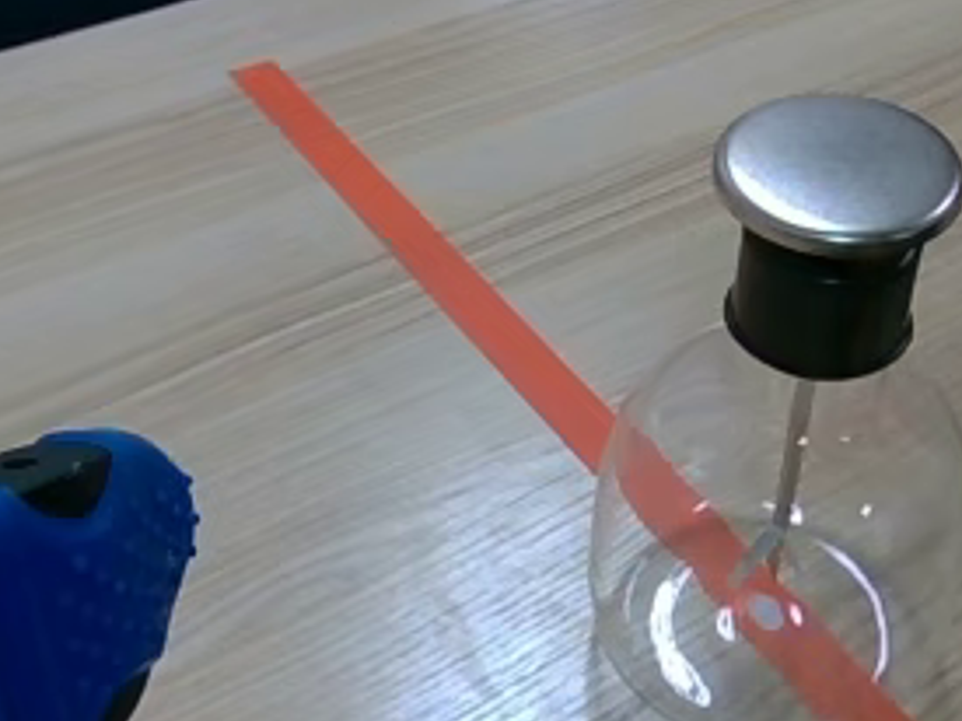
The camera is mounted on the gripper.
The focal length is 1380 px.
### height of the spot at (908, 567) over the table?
5.8 centimetres.

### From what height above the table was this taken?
31.1 centimetres.

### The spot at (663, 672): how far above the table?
1.8 centimetres.

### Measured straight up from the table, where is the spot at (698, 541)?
6.4 centimetres.

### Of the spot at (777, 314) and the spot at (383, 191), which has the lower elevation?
The spot at (383, 191).

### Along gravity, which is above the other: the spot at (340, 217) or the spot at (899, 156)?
The spot at (899, 156).

